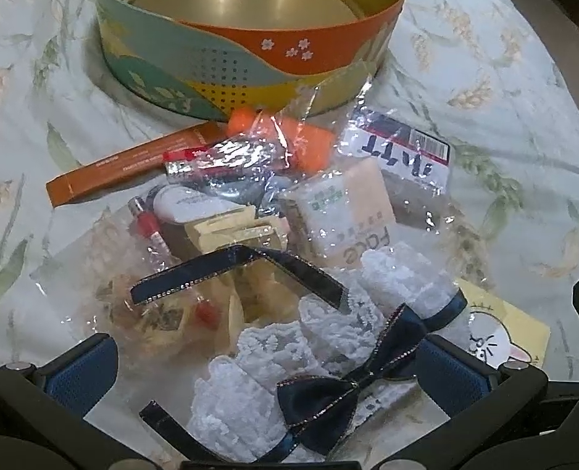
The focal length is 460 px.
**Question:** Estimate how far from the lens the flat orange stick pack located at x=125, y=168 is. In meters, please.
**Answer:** Around 0.29 m.

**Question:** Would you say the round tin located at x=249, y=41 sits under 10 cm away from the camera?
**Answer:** No

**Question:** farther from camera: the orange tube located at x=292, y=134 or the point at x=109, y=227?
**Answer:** The orange tube located at x=292, y=134 is farther.

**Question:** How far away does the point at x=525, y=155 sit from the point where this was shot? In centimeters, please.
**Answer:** It's roughly 37 cm from the lens.

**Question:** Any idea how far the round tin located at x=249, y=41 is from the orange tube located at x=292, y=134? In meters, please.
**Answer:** Roughly 0.07 m in a straight line.

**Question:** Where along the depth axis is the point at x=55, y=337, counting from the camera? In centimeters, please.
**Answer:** Roughly 22 cm.

